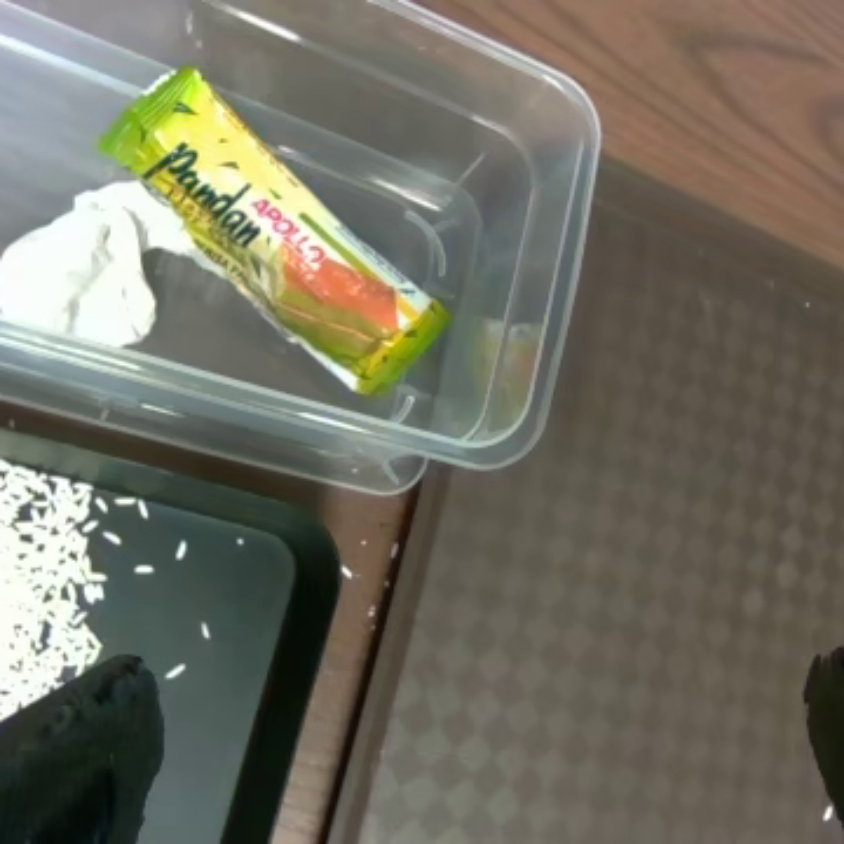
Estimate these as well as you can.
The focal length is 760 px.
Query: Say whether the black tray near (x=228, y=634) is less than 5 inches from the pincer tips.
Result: no
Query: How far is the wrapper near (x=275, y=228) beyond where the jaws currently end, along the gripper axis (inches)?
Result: Close to 9 inches.
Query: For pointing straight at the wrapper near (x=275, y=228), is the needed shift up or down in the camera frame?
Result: Needs to go up.
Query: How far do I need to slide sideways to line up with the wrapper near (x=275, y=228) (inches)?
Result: 3 inches to the left or so.
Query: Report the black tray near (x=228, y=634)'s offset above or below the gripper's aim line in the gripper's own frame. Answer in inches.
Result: You'd move 5 inches down.
